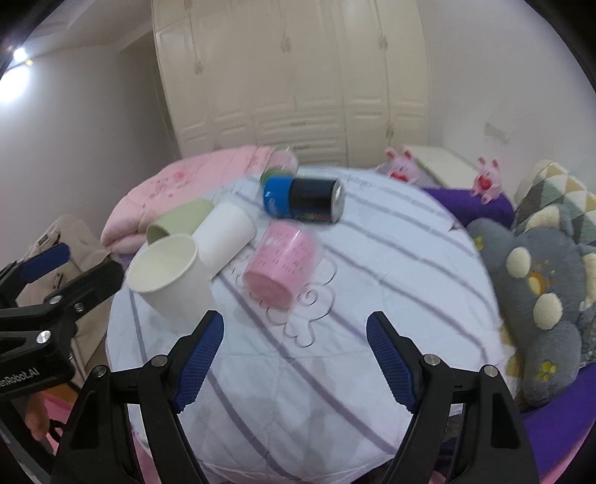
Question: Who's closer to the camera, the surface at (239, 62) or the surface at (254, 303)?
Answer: the surface at (254, 303)

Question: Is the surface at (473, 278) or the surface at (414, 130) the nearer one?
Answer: the surface at (473, 278)

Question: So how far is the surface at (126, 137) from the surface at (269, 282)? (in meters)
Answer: 3.196 meters

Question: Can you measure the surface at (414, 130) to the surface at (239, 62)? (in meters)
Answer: 1.613 meters

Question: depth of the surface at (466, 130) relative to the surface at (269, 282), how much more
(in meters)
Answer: 0.829 meters

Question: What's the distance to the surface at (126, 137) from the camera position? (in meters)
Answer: 2.055 meters

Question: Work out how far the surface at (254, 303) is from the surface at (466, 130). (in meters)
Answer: 1.682 meters

